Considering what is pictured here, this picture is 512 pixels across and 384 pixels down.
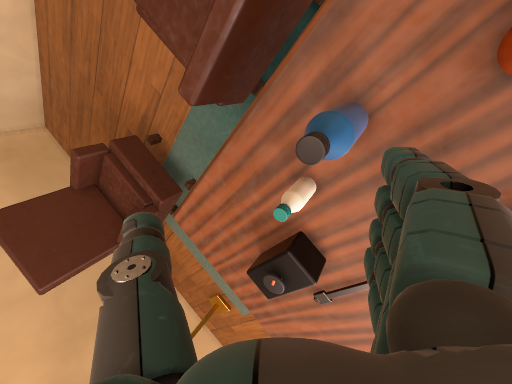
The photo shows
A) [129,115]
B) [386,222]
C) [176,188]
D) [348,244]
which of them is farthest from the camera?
[129,115]

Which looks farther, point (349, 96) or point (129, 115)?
point (129, 115)

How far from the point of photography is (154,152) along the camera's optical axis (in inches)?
82.09

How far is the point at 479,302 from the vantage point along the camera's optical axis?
40 millimetres

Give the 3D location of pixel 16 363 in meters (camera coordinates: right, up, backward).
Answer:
(-2.202, -1.576, -2.001)

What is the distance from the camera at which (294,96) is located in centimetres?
43.0

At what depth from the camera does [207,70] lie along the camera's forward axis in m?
0.687

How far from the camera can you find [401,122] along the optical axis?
1.174ft

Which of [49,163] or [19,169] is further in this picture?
[49,163]

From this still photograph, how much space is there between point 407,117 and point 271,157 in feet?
0.871

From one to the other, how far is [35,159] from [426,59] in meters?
4.162

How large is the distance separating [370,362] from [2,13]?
3.566m

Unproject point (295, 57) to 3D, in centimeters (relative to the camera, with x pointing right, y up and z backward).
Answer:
(7.3, 24.8, -40.1)

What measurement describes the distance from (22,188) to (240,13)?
3575mm

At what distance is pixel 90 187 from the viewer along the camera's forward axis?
1802 millimetres

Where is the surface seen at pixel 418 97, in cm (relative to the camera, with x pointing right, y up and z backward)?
(25.0, 14.5, -33.5)

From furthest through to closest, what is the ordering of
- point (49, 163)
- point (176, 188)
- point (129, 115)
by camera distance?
1. point (49, 163)
2. point (129, 115)
3. point (176, 188)

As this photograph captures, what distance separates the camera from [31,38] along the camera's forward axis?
233.2 centimetres

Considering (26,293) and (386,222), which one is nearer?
(386,222)

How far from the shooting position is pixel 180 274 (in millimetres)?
2843

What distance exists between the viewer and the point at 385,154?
0.484 feet

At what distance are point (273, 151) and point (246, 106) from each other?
0.980 m

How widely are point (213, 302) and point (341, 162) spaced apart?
8.595 feet
